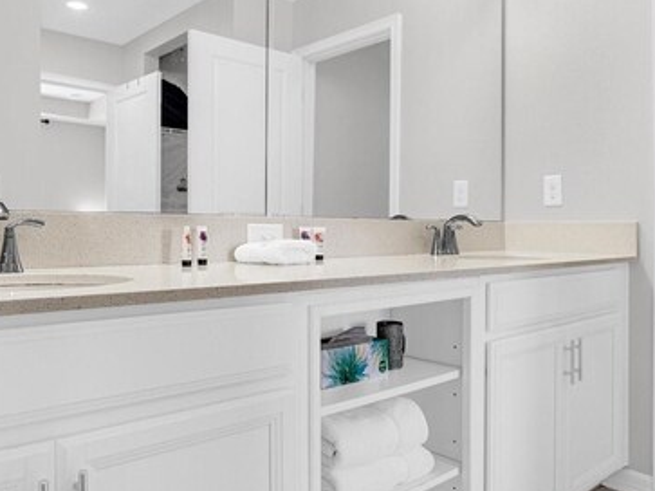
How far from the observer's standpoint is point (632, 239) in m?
2.13

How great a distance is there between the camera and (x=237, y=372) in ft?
3.43

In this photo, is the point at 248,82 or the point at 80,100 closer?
the point at 80,100

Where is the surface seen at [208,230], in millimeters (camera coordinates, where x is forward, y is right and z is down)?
(1629, -315, -41)

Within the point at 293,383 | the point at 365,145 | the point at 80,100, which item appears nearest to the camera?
the point at 293,383

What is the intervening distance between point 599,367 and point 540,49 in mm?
1227

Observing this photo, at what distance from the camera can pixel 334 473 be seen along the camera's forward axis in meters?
1.36

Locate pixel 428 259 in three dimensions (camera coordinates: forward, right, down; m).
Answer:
(1.93, 0.31, 0.04)

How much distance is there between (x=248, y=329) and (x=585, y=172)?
66.3 inches

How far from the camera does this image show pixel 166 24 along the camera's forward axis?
158 centimetres

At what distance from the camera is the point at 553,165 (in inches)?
93.5

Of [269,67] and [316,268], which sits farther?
[269,67]

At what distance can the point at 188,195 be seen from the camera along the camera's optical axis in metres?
1.61

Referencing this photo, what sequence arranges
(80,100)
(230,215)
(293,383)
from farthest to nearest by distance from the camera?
(230,215) > (80,100) > (293,383)

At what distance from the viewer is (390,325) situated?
5.33ft

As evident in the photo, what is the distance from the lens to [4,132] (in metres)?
1.31

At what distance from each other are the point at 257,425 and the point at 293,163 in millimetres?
958

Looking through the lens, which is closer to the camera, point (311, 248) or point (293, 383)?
point (293, 383)

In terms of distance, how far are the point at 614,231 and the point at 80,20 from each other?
1811 millimetres

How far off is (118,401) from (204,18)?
1.12 m

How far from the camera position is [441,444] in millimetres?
1618

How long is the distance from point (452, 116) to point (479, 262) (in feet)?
2.71

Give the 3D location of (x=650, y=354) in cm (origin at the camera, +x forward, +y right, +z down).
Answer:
(212, 110, 37)
